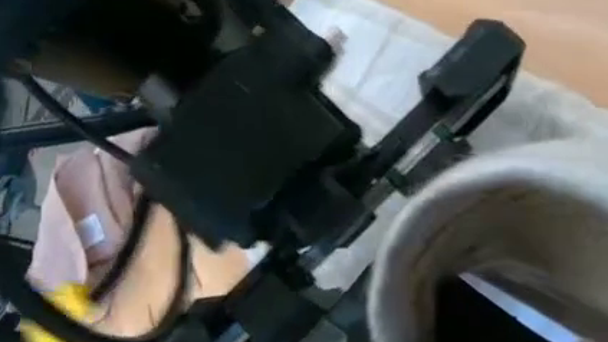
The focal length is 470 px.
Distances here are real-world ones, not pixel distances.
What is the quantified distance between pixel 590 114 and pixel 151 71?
181mm

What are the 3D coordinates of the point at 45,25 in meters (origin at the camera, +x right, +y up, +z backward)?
(-0.070, 0.039, -0.140)

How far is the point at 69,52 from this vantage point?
0.496ft

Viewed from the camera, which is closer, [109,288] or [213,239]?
[213,239]

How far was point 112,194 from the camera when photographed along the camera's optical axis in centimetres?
46.5

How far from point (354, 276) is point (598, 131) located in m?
0.136

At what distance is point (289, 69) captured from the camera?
0.138 metres

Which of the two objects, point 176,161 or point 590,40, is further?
point 590,40

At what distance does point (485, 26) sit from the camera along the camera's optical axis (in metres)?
0.158

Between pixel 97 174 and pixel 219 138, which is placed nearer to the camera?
pixel 219 138

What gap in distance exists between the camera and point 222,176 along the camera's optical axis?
13.6 centimetres

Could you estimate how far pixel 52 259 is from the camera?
0.447 metres

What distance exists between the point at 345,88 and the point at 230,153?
0.221 m

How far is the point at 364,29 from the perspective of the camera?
368mm

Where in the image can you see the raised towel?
(595, 220)

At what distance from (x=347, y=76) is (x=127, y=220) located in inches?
10.09

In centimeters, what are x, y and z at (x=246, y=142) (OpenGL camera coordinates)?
(-1.6, 0.8, -13.7)

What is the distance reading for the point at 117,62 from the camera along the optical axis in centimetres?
16.3
